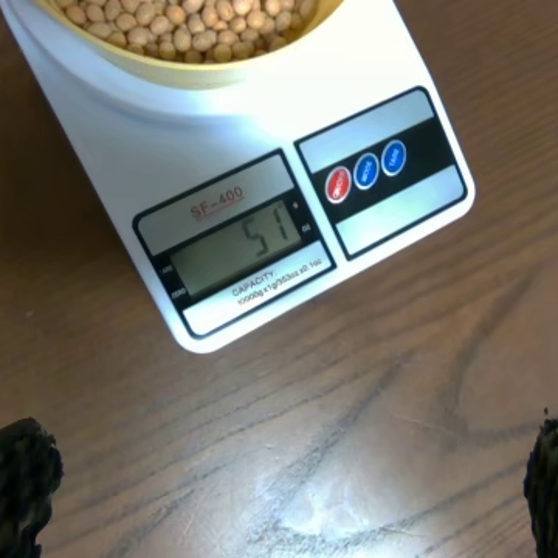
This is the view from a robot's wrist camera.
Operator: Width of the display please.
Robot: roughly 2.0 centimeters
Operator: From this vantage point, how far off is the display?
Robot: roughly 20.4 centimeters
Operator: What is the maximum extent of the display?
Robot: roughly 5.0 centimeters
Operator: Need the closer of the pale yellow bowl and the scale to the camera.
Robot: the pale yellow bowl
